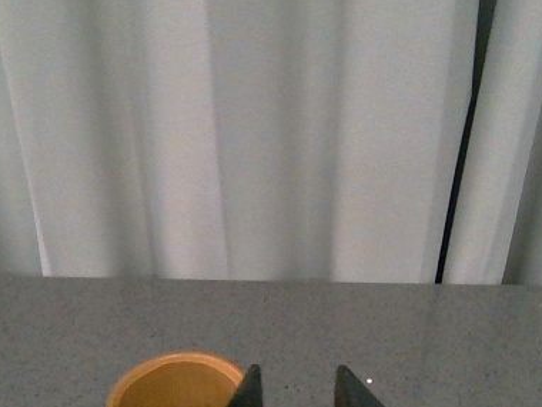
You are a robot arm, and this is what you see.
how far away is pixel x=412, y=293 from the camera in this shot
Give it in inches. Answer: That's 25.0in.
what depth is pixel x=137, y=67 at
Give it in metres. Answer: About 0.567m from the camera.
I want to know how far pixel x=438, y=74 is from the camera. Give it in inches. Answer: Somewhere near 21.5in.
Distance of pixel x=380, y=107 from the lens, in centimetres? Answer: Maybe 56.4cm.
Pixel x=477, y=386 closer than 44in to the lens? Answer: yes
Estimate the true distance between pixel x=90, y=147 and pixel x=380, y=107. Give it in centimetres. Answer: Somewhere around 29.6cm.
